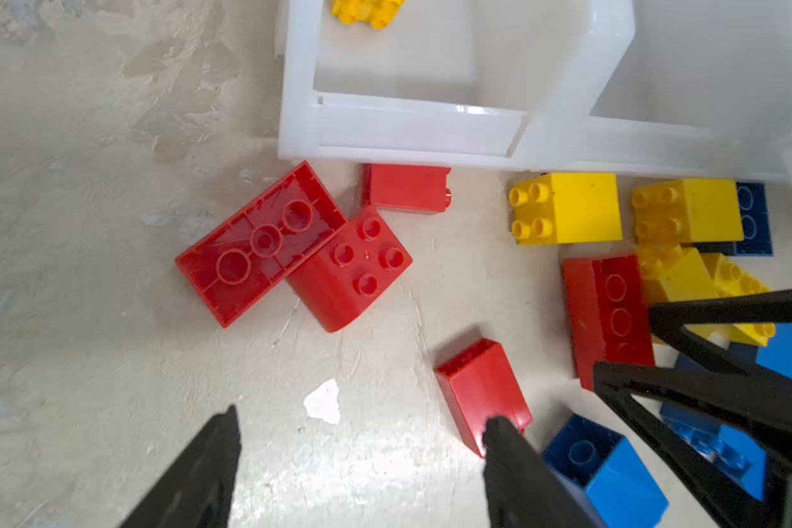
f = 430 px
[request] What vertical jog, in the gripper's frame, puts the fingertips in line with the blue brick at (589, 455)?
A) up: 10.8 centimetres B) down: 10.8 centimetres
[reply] B
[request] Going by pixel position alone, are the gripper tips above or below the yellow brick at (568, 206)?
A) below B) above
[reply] A
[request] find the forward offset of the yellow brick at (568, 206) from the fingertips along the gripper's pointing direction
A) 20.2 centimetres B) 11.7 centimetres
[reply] B
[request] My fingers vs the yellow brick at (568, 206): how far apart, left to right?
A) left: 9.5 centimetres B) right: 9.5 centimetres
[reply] B
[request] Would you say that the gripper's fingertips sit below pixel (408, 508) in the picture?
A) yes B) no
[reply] B
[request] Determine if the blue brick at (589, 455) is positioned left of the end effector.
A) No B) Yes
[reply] A
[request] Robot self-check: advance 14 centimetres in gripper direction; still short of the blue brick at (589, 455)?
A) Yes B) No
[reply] B
